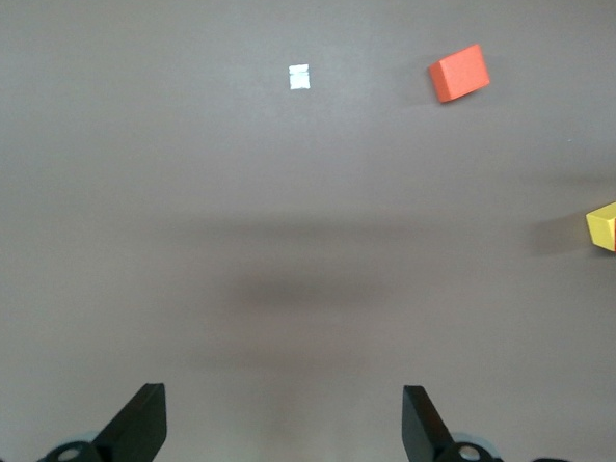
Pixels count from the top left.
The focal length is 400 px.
farthest of pixel (292, 384) and pixel (291, 96) - pixel (292, 384)
pixel (104, 123) to pixel (555, 226) dist - 25.5 inches
pixel (419, 177) depth - 22.0 inches
camera range to pixel (173, 434) - 25.9 inches
measured depth of pixel (555, 226) - 22.6 inches
